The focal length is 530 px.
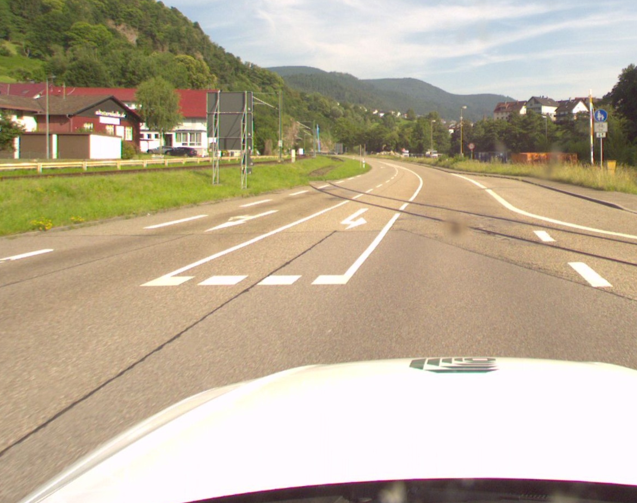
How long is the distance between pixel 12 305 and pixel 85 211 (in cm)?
996

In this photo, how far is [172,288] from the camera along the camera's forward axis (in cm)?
669

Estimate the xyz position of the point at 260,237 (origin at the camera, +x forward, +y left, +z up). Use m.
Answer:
(10.78, 0.99, 0.30)

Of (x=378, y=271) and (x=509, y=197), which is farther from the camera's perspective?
(x=509, y=197)

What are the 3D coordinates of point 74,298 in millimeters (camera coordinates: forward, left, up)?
(6539, 2459, -425)

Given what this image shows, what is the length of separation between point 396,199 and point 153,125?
65366 millimetres

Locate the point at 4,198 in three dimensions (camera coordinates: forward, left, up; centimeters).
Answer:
(1569, 767, 149)

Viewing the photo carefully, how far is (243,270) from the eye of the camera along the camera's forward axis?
7.54m

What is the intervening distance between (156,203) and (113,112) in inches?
2473

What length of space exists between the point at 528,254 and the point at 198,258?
194 inches

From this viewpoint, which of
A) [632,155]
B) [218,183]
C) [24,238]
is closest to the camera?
[24,238]

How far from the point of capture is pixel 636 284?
18.2 ft

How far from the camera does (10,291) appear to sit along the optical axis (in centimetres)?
719

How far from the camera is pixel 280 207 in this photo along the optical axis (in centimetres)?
1803

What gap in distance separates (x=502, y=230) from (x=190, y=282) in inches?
246

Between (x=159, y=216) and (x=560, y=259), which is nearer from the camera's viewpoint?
(x=560, y=259)

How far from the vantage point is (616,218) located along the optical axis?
11225 millimetres

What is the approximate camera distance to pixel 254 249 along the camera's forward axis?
30.4 ft

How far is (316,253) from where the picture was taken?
8543mm

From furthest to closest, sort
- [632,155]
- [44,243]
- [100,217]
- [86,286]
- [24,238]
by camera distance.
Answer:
[632,155], [100,217], [24,238], [44,243], [86,286]

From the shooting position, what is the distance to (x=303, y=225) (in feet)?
40.7

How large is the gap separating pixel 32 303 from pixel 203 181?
69.3ft

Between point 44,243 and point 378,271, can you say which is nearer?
point 378,271
